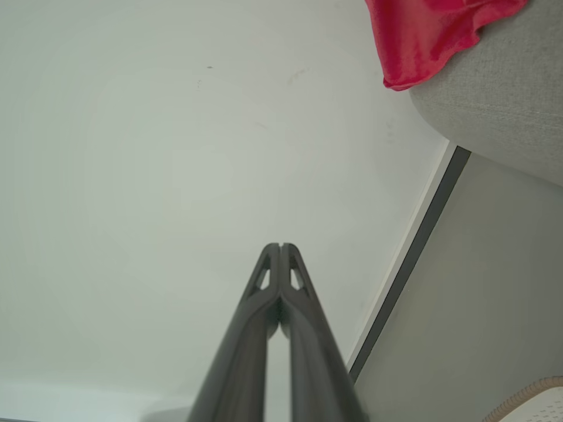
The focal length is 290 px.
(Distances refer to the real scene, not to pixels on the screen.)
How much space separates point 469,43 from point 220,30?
17.23 inches

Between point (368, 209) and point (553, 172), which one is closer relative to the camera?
point (553, 172)

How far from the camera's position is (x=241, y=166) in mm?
635

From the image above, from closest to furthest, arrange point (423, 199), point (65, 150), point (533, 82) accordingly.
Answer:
point (533, 82) < point (65, 150) < point (423, 199)

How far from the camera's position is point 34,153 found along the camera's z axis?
1.946 ft

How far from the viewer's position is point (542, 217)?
46.8 centimetres

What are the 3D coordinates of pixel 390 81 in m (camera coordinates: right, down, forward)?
(0.125, -0.149, 0.339)

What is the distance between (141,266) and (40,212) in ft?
0.820

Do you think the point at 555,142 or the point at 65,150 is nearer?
the point at 555,142

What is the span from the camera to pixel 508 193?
54.2 cm

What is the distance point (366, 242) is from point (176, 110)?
537mm

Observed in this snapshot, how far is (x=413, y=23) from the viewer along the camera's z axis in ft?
0.859

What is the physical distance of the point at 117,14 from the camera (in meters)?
0.510

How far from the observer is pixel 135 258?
0.713 meters

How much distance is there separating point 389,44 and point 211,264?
605 mm

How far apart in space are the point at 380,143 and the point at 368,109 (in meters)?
0.078

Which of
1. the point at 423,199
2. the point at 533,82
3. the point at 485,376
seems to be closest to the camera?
the point at 533,82

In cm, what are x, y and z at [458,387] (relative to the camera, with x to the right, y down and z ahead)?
(37.0, 36.8, 55.5)

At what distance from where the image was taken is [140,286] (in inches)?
29.48

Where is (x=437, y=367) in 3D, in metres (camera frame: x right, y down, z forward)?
(0.361, 0.362, 0.625)

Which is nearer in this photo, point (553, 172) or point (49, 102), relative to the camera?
point (553, 172)

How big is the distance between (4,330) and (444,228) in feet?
4.064

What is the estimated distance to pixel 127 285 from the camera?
744mm
